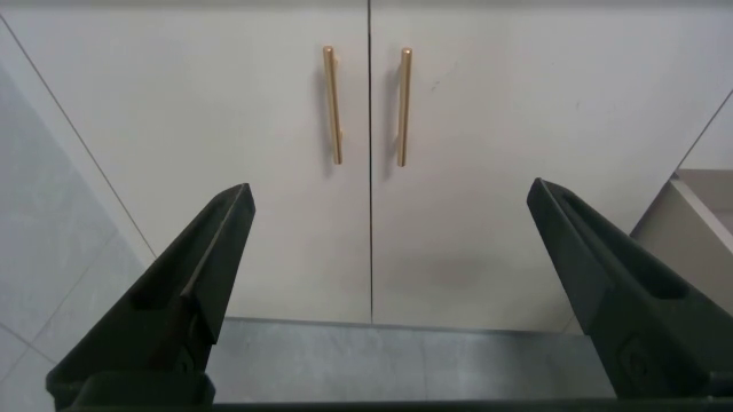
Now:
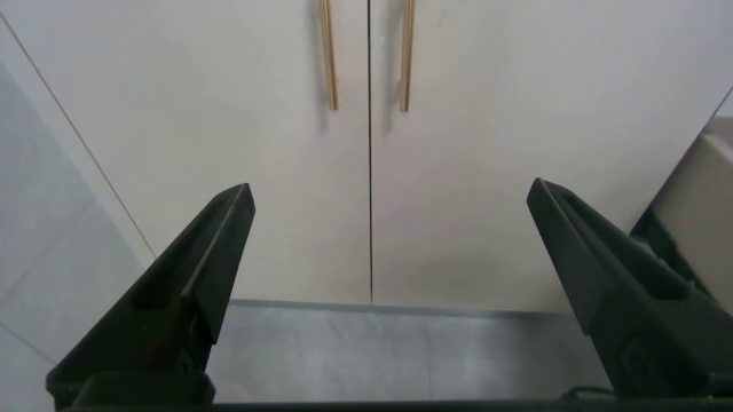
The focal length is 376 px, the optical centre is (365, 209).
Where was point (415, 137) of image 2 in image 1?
[411, 183]
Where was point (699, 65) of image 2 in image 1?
[663, 127]
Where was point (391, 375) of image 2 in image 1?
[389, 389]
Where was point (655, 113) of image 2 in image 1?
[627, 165]
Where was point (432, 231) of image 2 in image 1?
[427, 261]
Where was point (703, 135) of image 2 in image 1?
[672, 181]
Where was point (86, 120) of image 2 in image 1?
[112, 165]
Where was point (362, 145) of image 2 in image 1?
[363, 189]
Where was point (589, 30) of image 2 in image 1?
[565, 98]
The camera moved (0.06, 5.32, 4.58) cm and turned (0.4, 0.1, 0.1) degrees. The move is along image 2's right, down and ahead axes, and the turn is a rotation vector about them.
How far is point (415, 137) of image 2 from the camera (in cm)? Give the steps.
In image 1: (411, 183)
Lens distortion: small
With the camera's turn undone = (411, 183) rotated by (-0.4, -0.1, -0.1) degrees = (410, 186)
Disparity in y = 186 - 137 = 49 px
Pixels from centre = 186 - 209 = -23 px
Depth = (focal length * move down - pixels from centre * move ahead) / disparity = (376 * 5.32 - (-23) * 4.58) / 49 = (2000.32 - (-105.34)) / 49 = 2105.66 / 49 = 43.0 cm
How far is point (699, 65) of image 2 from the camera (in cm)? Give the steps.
In image 1: (663, 127)
Lens distortion: small
With the camera's turn undone = (663, 127) rotated by (-0.4, -0.1, -0.1) degrees = (661, 129)
Disparity in y = 129 - 65 = 64 px
Pixels from centre = 129 - 209 = -80 px
Depth = (focal length * move down - pixels from centre * move ahead) / disparity = (376 * 5.32 - (-80) * 4.58) / 64 = (2000.32 - (-366.4)) / 64 = 2366.72 / 64 = 37.0 cm
